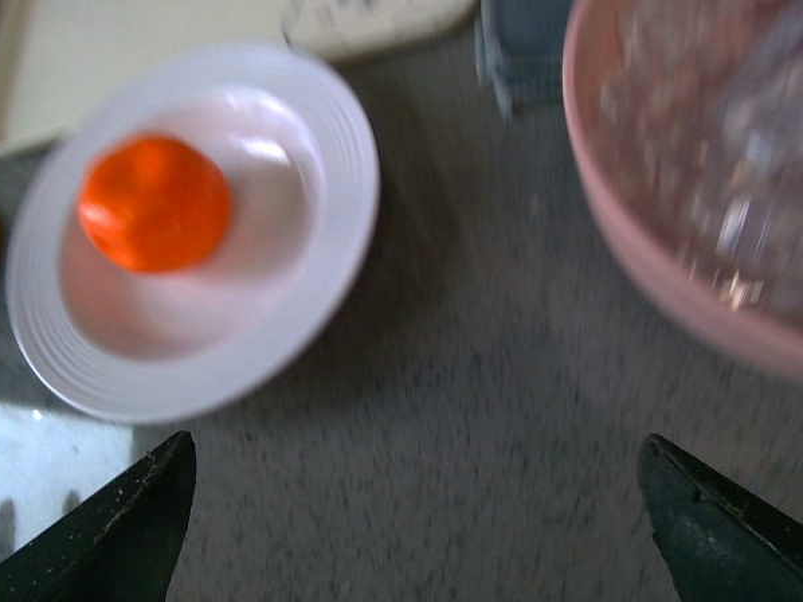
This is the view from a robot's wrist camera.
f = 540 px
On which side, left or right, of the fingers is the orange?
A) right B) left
B
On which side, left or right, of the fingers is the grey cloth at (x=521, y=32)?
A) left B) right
B
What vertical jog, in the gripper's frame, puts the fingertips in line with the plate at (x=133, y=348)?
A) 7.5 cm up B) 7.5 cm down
B
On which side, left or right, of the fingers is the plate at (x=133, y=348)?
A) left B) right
A
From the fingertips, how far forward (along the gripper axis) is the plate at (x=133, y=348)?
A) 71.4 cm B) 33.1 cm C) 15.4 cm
C
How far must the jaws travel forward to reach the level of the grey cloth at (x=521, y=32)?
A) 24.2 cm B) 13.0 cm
A
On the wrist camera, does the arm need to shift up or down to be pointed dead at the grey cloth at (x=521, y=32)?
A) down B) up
B
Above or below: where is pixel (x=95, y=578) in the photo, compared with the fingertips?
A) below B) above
A
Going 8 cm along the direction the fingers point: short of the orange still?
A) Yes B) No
A
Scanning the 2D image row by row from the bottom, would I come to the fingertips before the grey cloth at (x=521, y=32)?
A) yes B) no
A
